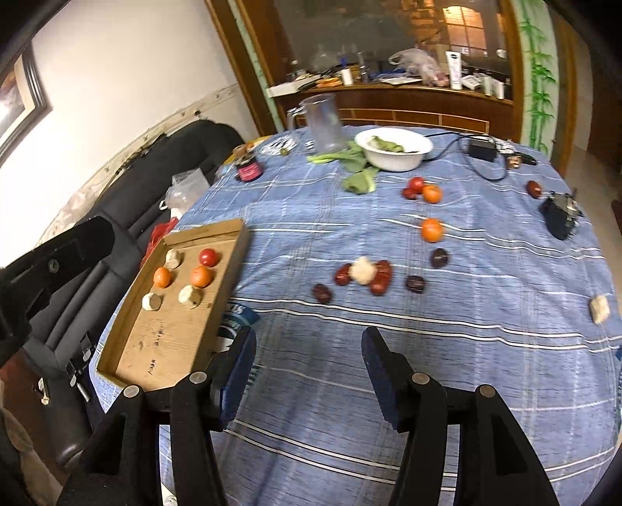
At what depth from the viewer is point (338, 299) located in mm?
278

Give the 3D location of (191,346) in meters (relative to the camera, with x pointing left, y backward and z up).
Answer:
(0.153, -0.280, -0.102)

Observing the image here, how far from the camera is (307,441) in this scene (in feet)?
0.60

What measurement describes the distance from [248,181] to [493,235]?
20.60 inches

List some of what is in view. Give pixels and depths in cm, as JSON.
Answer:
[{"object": "loose fruits", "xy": [364, 273], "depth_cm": 26.1}, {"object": "tray", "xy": [128, 366], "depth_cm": 27.7}]

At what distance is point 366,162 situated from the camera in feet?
1.43

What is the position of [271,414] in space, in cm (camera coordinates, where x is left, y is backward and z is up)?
(3.6, -20.8, -14.7)

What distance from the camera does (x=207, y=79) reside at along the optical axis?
1.15m

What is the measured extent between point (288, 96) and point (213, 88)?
25.93 inches

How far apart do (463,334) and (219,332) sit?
0.29m

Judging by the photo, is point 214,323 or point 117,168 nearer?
point 214,323

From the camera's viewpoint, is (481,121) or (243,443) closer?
(243,443)

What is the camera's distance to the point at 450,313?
0.23 metres

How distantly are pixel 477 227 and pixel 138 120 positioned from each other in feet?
5.32

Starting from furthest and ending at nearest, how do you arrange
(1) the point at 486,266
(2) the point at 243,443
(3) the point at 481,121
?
(3) the point at 481,121, (1) the point at 486,266, (2) the point at 243,443

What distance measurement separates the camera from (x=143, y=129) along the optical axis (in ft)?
3.24

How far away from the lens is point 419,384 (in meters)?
0.07

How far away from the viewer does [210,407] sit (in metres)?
0.07
